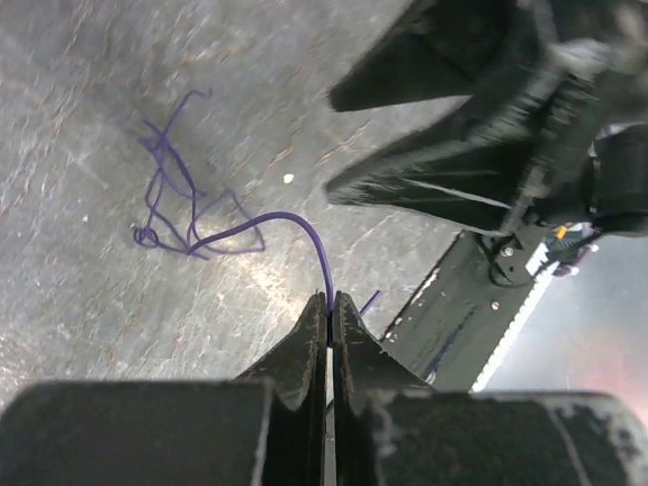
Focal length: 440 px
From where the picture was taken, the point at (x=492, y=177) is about 6.6 in away.
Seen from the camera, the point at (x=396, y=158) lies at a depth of 6.5 in.
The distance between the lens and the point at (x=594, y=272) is 20.4 in.
